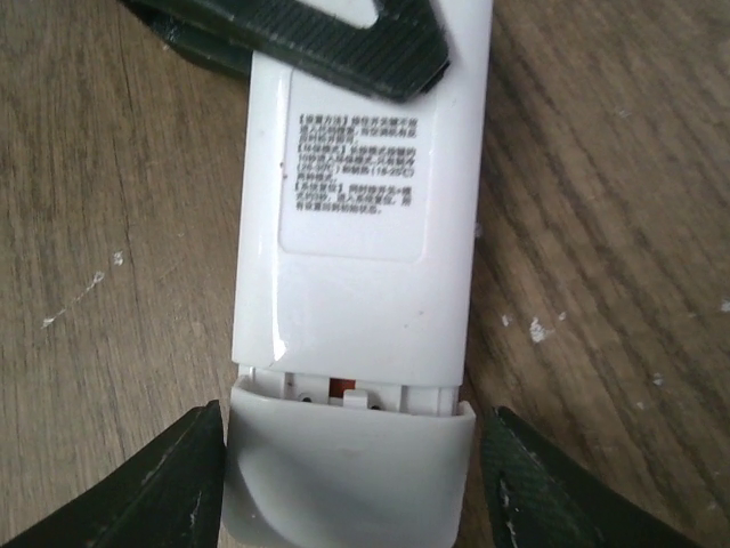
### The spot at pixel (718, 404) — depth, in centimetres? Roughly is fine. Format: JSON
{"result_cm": 11}

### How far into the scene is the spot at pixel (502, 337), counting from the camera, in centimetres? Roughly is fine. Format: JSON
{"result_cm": 12}

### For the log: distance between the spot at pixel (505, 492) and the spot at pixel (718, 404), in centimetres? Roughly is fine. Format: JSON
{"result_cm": 7}

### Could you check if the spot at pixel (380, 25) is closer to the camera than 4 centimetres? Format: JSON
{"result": false}

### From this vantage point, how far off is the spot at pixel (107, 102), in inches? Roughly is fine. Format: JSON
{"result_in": 6}

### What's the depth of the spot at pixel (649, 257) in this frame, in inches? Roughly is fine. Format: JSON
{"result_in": 5}

